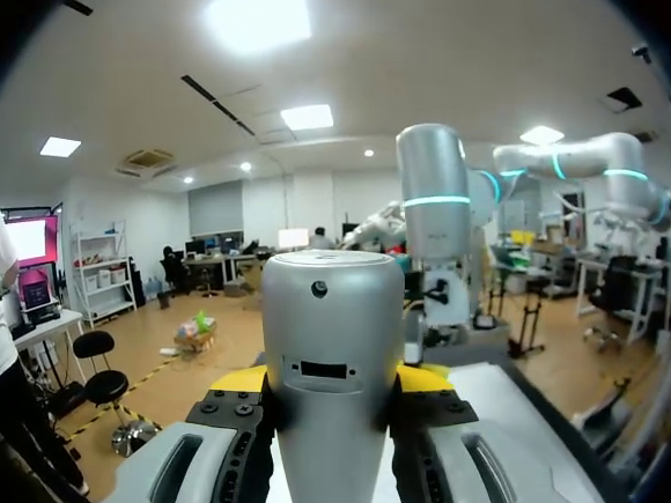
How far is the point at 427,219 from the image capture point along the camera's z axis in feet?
0.97

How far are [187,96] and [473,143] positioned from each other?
436.3cm

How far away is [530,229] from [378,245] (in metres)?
4.03

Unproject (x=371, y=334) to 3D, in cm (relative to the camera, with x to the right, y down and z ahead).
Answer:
(1.1, 2.5, 7.0)

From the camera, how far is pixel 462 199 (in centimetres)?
28.5

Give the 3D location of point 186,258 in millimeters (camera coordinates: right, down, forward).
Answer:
(-3362, 122, 4826)

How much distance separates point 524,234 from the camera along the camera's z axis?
365.9 cm

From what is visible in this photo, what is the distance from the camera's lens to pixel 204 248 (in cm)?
499.8

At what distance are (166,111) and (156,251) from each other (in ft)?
11.53

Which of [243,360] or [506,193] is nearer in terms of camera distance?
[506,193]

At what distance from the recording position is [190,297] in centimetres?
432.5

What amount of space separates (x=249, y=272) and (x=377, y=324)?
3.69 metres

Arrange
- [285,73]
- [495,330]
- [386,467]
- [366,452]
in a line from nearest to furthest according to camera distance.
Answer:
1. [366,452]
2. [386,467]
3. [495,330]
4. [285,73]

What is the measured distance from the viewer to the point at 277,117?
2.76 meters

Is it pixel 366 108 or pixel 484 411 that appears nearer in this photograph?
pixel 484 411

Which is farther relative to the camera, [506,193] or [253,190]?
[253,190]

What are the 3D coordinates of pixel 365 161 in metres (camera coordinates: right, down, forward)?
(0.585, -1.810, 4.655)

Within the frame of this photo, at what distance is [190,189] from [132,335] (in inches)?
149.91

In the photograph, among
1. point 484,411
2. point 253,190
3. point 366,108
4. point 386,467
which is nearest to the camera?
point 386,467

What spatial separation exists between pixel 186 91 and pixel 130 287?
12.241 ft

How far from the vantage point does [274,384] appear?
0.08 metres

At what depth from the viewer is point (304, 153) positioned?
404.0cm

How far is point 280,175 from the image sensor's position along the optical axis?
496.7 centimetres
